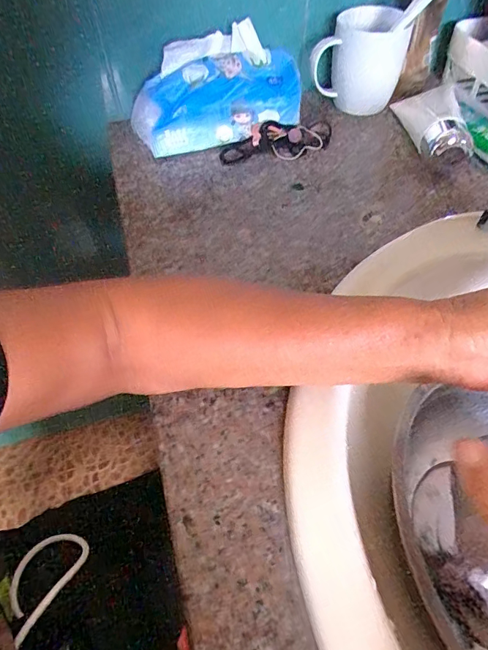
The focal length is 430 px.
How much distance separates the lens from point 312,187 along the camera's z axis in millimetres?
467

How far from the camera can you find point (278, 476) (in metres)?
0.28

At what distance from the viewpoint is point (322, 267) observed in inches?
15.43

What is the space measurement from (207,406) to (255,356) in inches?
2.90

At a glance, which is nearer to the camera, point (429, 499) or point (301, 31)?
point (429, 499)

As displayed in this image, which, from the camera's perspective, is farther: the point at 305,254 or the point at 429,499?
the point at 305,254

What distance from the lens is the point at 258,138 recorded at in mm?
507

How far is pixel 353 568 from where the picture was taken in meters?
0.24

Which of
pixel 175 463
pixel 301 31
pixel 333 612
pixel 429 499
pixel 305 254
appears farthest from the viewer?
pixel 301 31

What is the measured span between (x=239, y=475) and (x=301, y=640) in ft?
0.31

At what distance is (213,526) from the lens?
0.26m

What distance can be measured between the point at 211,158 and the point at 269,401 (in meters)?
0.32

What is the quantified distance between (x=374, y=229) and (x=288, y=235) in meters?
0.09

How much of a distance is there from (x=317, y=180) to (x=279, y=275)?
0.491ft

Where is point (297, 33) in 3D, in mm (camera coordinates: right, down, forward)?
(66, -359, 526)

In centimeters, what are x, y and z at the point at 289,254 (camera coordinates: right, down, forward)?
(4.3, -6.7, 40.3)

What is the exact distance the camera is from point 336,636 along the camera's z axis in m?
0.22

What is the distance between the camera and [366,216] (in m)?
0.43

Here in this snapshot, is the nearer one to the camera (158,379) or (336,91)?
(158,379)

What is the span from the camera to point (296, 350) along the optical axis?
253 mm

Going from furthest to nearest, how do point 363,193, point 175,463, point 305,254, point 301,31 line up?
point 301,31
point 363,193
point 305,254
point 175,463

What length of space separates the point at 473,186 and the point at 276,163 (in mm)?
211

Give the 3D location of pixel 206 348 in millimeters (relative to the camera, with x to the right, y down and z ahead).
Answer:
(-23, 15, 266)
